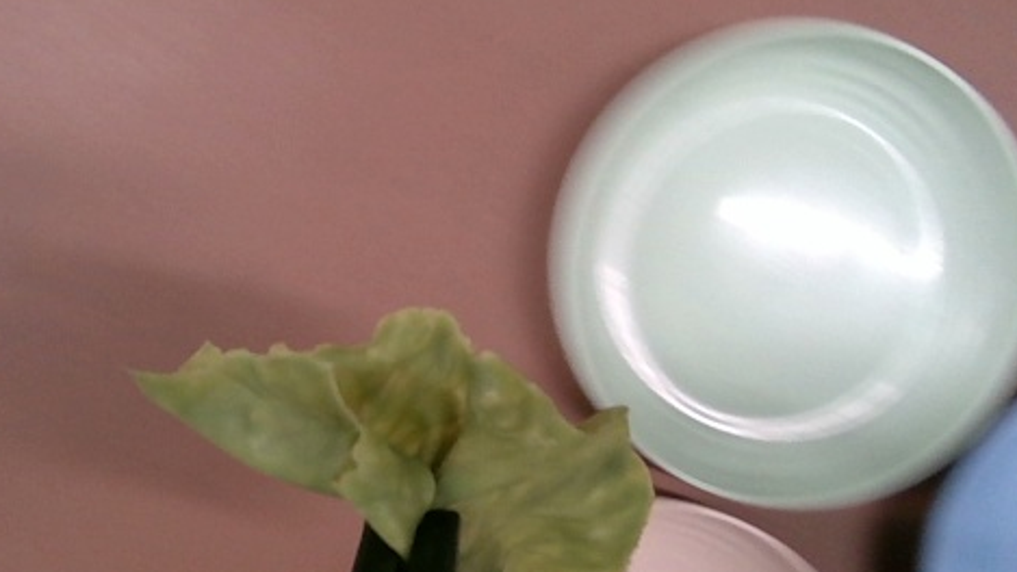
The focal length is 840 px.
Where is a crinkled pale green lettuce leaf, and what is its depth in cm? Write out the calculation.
Location: (410, 421)
Endpoints: (360, 511), (465, 341)
Span in pixels = √((465 − 360)² + (511 − 341)²) = 200 px
True span ≈ 3.6 cm
Distance = focal length × true span ÷ span in pixels = 840 × 3.6 ÷ 200 = 15.1 cm
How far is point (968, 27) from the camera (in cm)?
35.8
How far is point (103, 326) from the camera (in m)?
0.366
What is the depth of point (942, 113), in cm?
34.5
